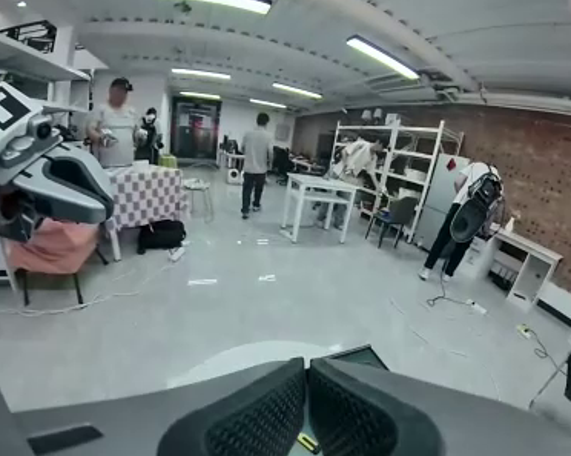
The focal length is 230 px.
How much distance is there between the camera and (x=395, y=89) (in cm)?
415.6

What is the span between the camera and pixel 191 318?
1.566m

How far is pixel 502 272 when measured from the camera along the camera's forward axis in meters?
2.678

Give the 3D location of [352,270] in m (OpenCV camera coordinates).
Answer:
(0.770, 0.495, 2.567)

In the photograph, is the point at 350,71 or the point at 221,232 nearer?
the point at 221,232

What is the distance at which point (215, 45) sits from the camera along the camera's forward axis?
4243mm

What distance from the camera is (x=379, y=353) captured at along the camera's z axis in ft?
4.587

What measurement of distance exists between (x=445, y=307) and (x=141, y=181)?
335.8 centimetres

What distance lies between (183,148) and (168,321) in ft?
20.484

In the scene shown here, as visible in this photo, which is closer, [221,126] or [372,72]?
[372,72]

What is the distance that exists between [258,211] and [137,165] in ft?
8.299

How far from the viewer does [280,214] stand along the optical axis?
437.8 centimetres

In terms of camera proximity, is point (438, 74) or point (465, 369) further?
point (438, 74)

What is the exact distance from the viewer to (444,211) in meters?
3.223

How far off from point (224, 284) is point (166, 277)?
0.556m

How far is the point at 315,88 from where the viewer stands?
19.290 feet

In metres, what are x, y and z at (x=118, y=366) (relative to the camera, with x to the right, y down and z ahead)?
(-0.997, 0.782, 1.079)

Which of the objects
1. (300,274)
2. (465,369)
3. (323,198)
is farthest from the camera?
(323,198)

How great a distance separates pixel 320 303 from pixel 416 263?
6.354 feet

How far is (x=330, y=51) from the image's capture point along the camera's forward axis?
149.35 inches

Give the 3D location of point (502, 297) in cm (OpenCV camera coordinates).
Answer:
(293.5, 89.8, 228.4)

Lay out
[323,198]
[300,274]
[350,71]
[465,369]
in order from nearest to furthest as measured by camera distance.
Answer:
[465,369] → [300,274] → [323,198] → [350,71]

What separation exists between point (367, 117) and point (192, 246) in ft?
15.535
